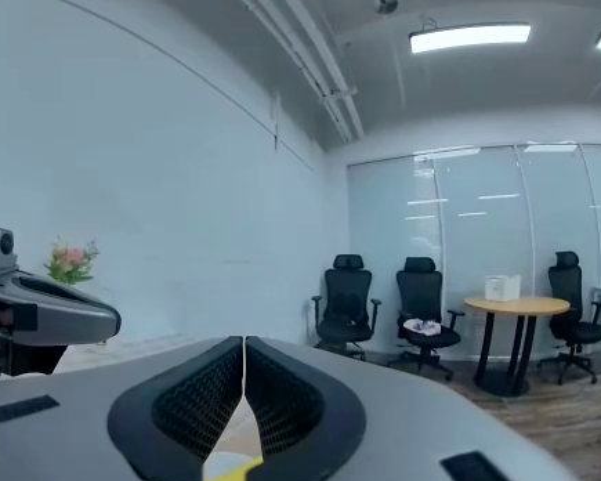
The camera's distance to the spot at pixel <188, 68> comes out to 0.87 meters.
Of the spot at pixel <322, 224> and the spot at pixel <311, 282>, the camera is farther from the spot at pixel <322, 224>.
Comparing the spot at pixel <261, 219> with the spot at pixel <388, 178>, the object at greater depth is the spot at pixel <388, 178>.
The spot at pixel <344, 57> appears at a camera distance of 1.94 meters.
